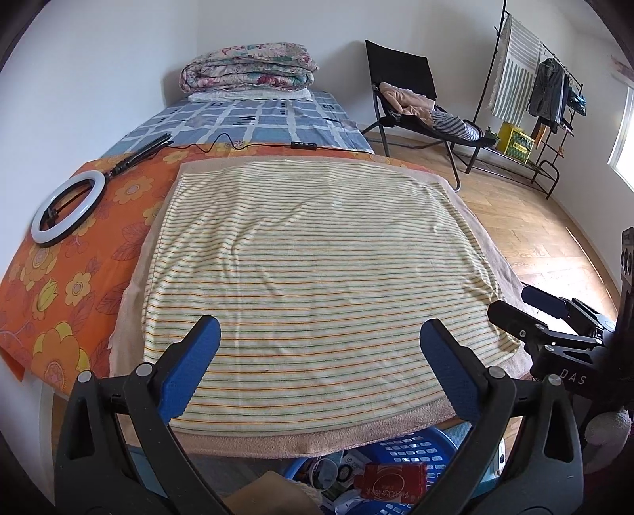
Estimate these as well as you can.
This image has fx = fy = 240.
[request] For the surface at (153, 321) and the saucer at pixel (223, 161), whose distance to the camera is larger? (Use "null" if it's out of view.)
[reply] null
